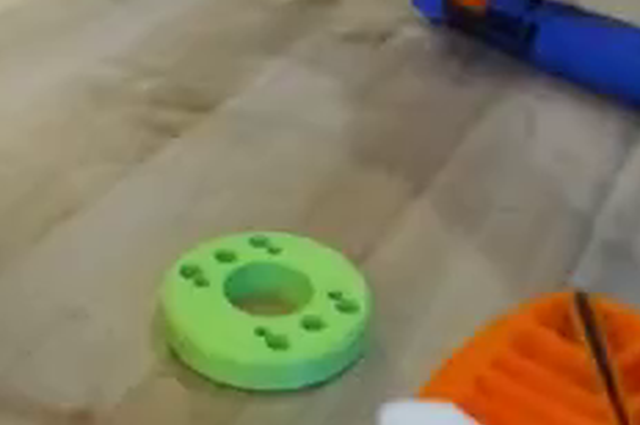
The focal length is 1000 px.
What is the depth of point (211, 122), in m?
0.572
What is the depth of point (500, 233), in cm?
51.0
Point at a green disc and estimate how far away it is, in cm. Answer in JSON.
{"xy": [266, 299], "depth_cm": 44.0}
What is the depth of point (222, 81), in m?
0.612
